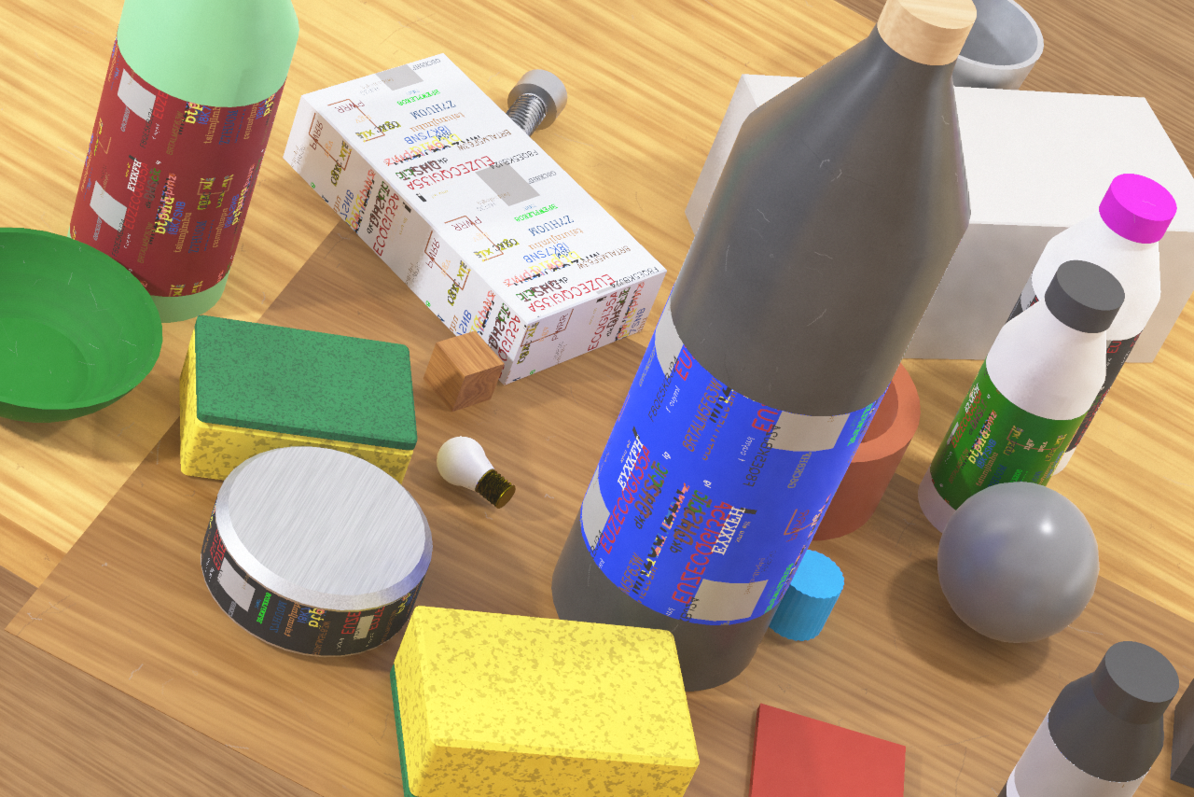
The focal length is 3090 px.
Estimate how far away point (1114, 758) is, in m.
1.163
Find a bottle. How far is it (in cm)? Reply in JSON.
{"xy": [1100, 729], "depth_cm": 116.2}
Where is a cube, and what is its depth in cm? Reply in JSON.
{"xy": [463, 370], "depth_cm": 128.3}
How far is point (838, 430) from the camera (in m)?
1.129
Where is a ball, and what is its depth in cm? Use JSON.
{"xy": [1018, 562], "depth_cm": 124.9}
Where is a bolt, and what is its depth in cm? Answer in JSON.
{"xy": [536, 101], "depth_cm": 143.8}
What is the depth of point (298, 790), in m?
2.227
